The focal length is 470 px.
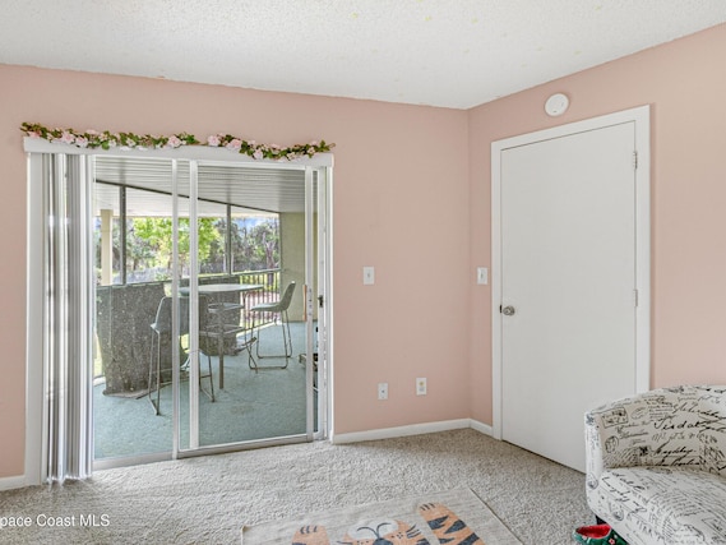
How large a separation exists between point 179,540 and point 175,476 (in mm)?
651

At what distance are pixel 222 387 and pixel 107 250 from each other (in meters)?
1.13

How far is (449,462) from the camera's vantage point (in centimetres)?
299

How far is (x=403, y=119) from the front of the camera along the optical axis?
11.1ft

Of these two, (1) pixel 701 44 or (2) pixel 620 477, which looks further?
(1) pixel 701 44

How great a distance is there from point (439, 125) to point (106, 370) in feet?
9.21

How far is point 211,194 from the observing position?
9.95 ft

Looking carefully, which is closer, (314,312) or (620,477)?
(620,477)

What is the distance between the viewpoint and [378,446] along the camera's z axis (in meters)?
3.25

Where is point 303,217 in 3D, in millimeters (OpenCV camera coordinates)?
(-417, -379, 3255)

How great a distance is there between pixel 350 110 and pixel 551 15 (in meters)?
1.46

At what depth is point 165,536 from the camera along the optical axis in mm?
2178

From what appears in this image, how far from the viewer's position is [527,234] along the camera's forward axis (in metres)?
3.13

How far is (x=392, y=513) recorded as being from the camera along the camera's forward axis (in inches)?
94.4

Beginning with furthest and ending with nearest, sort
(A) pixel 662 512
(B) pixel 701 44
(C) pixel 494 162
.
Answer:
1. (C) pixel 494 162
2. (B) pixel 701 44
3. (A) pixel 662 512

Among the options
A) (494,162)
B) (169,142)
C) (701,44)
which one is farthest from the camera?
(494,162)

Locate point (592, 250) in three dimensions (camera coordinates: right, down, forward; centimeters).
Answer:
(132, -12, 277)

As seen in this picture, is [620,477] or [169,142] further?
[169,142]

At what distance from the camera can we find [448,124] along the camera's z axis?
352 centimetres

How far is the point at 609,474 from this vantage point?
2.00m

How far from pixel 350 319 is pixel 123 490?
169 cm

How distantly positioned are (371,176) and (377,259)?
0.58m

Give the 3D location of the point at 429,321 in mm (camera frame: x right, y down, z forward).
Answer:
(489, 360, 3521)
